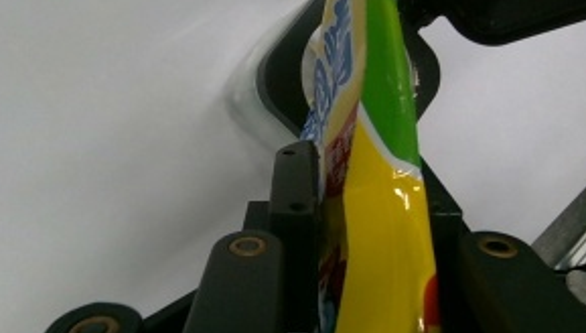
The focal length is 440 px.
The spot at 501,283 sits 6 cm from the camera.
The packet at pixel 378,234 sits 7 cm from the camera.
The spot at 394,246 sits 7 cm from the camera.
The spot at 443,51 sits 31 cm from the camera.
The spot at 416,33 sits 21 cm from the camera.
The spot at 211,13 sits 25 cm from the camera.
